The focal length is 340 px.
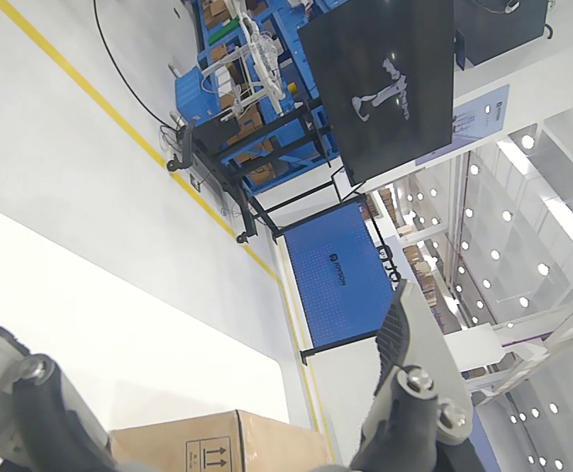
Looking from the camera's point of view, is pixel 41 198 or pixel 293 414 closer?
pixel 41 198

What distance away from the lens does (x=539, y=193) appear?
5020 mm

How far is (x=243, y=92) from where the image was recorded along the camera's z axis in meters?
2.89

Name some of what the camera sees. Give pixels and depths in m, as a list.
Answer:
- box (218, 450): 0.273 m

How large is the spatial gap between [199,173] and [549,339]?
5.70 m

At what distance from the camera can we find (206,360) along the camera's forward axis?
1.886 ft

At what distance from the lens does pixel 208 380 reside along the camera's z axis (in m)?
0.56

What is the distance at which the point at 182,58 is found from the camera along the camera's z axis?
3.51 meters

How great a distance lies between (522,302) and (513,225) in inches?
54.71

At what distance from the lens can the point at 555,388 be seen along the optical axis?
5.76 metres

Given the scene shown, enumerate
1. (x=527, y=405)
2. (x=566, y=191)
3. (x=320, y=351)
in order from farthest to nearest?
(x=527, y=405) → (x=566, y=191) → (x=320, y=351)

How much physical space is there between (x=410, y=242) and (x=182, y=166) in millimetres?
4695

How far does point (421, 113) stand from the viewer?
2.54 m

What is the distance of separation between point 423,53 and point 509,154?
3768 millimetres

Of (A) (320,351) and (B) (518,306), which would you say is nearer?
(A) (320,351)

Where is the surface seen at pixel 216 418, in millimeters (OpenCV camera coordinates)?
(-62, 166, 289)

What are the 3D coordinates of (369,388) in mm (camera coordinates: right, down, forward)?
(729, 1324, 2946)

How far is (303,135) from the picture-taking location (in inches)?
109.78
